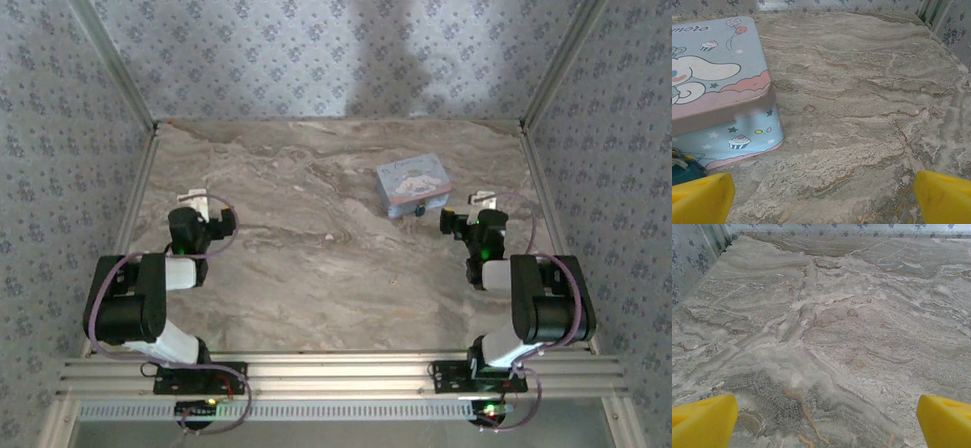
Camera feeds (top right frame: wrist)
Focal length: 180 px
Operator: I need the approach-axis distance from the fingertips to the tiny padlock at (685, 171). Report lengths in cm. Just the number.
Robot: 3.6
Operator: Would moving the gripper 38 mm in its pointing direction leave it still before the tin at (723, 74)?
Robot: yes
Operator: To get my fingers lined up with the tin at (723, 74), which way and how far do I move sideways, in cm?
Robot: left: 7.3
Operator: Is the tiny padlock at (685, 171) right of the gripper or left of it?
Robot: left
